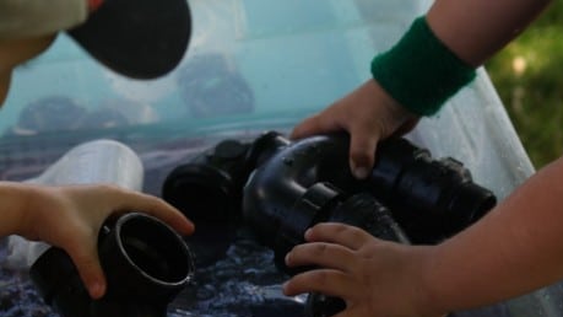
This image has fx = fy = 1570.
open gripper how much for the green terry wristband at (421, 70)? (Unit: centimetres)
7.0 cm
Next: the green terry wristband at (421, 70) or the submerged pipe fitting at (123, 309), which is closer to the camera?
It's the submerged pipe fitting.
How wide is the white plastic bottle at (80, 172) where the fingers would close on it? (Unit: centimetres)
About 6.3 cm, judging by the image.
Could you estimate how far the white plastic bottle at (80, 172) is from the camera? (Unit: centimetres)
About 123.2 cm from the camera.
